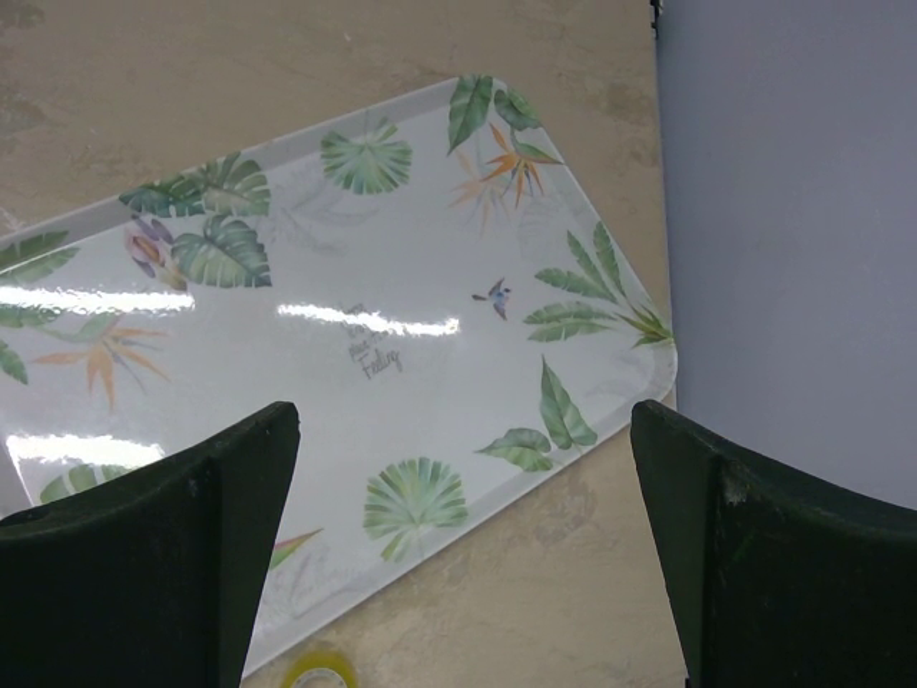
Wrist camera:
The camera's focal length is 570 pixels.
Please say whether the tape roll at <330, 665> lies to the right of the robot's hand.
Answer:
no
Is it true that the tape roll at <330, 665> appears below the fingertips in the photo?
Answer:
yes
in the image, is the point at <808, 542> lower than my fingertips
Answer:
yes
